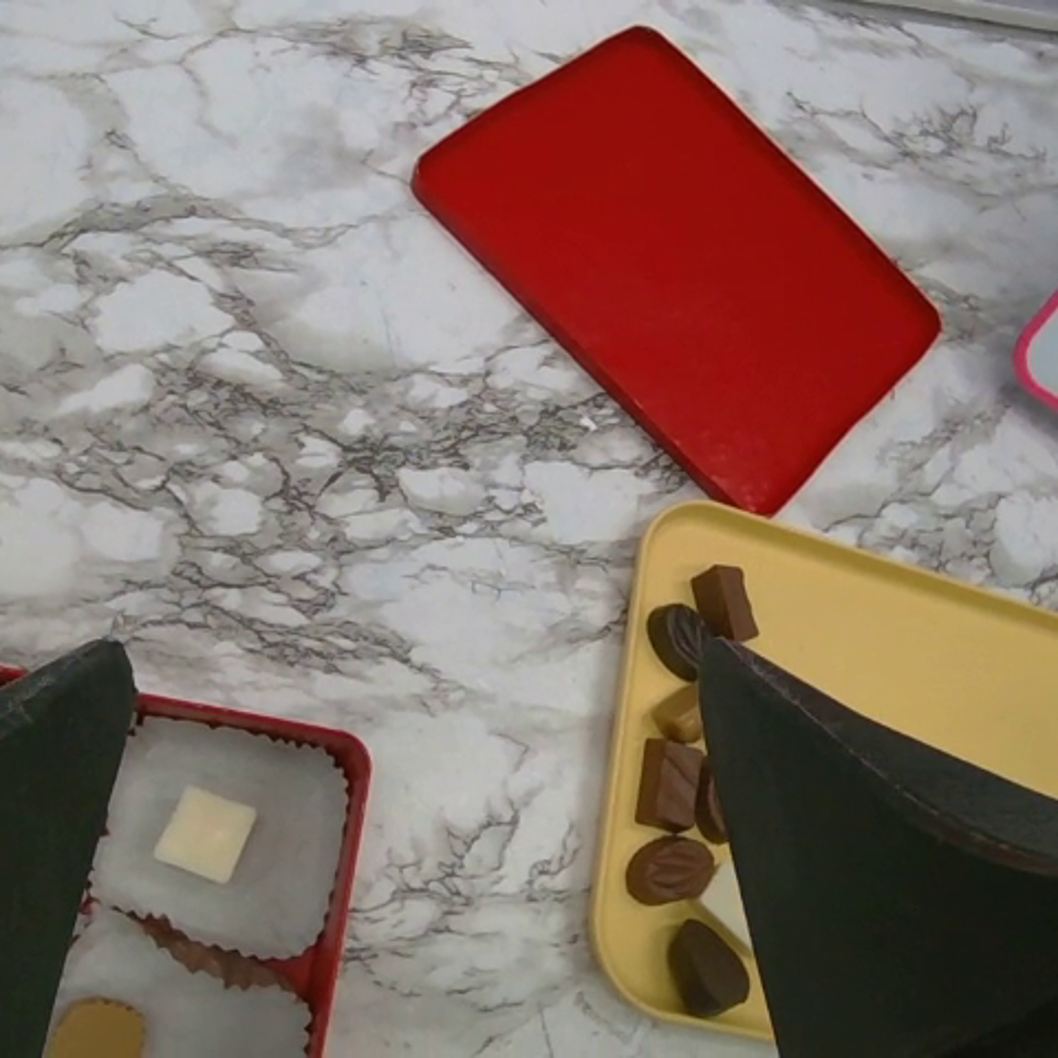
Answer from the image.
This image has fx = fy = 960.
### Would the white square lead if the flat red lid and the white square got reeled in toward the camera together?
yes

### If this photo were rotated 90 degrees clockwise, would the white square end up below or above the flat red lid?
above

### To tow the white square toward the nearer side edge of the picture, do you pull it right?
no

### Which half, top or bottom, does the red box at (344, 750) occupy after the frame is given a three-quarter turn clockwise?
bottom

